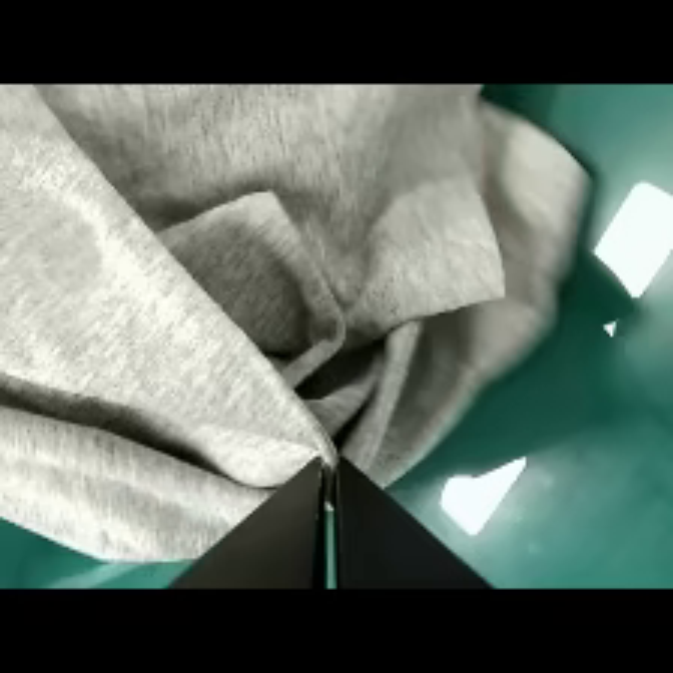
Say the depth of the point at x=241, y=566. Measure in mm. 110
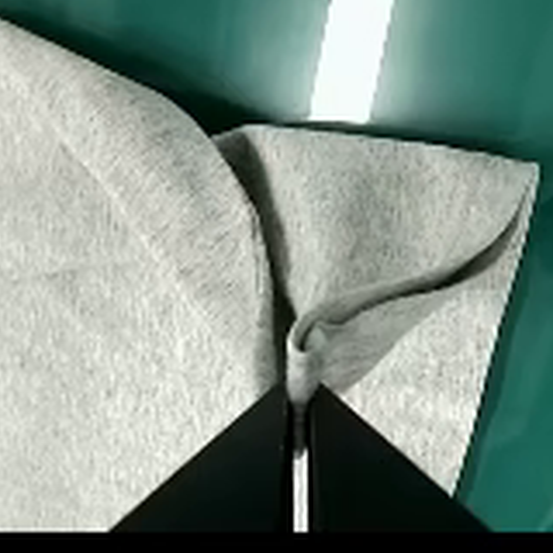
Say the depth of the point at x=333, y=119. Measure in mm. 299
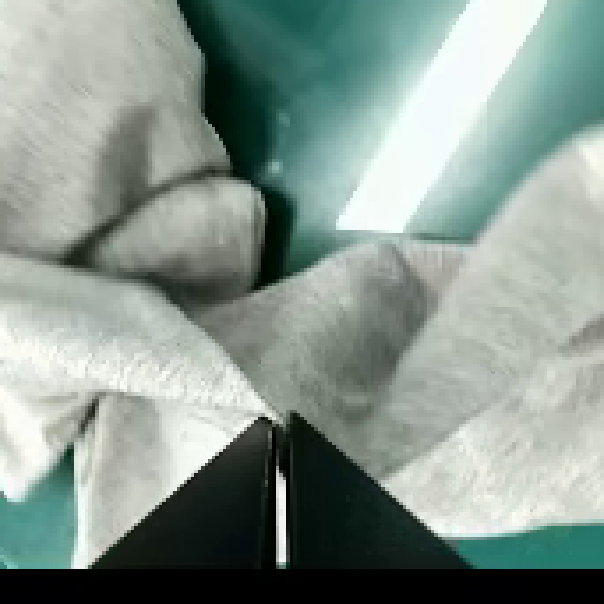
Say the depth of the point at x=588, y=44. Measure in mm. 279
